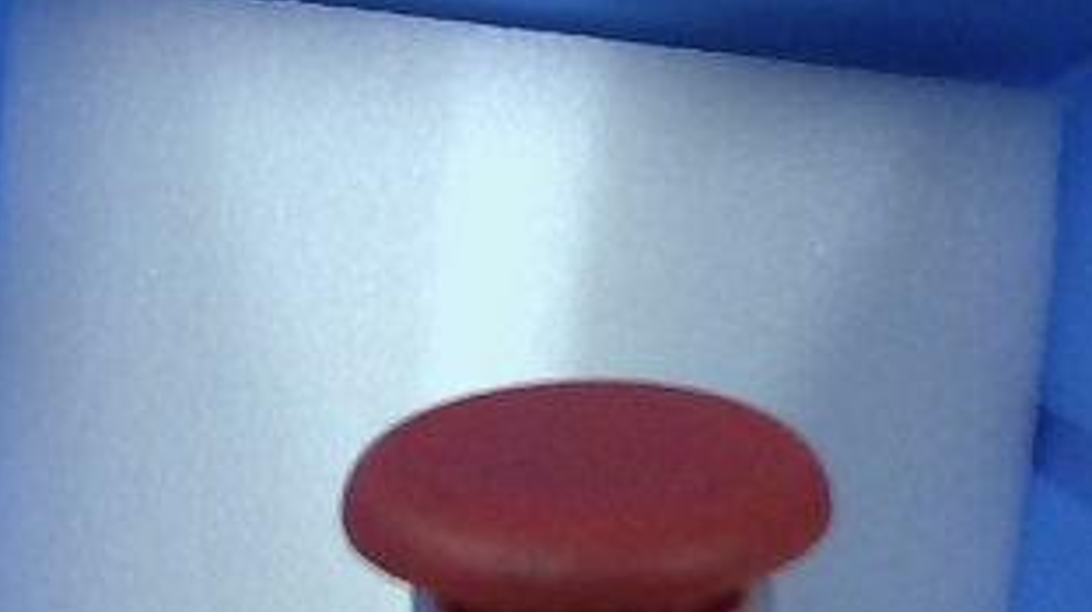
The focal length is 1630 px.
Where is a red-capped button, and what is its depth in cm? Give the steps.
Position in the image: (586, 519)
Edge pixels: (344, 519), (827, 519)
Span in the image = 827 - 344 = 483 px
True span ≈ 4.4 cm
Depth = focal length · true span / span in the image = 1630 · 4.4 / 483 = 14.8 cm
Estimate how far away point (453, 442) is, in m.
0.15
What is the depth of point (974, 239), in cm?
26.9
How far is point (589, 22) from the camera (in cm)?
26.1
